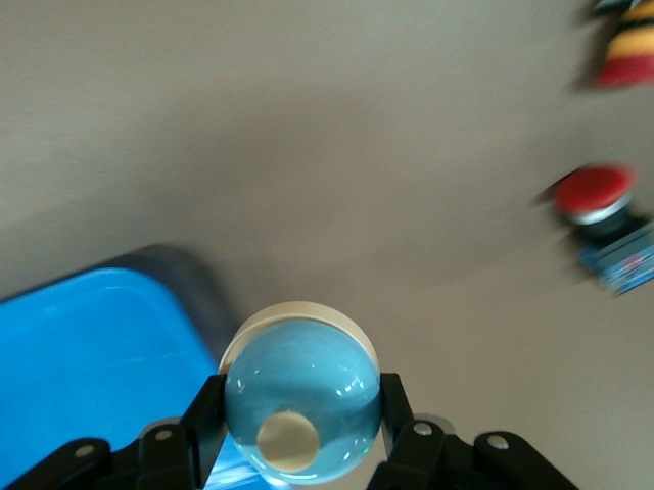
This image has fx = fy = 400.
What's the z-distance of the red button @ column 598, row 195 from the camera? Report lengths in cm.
22.4 cm
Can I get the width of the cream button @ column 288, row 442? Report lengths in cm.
1.9 cm
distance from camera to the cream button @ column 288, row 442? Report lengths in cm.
12.2 cm
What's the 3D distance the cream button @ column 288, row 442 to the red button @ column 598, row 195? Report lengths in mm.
215 mm
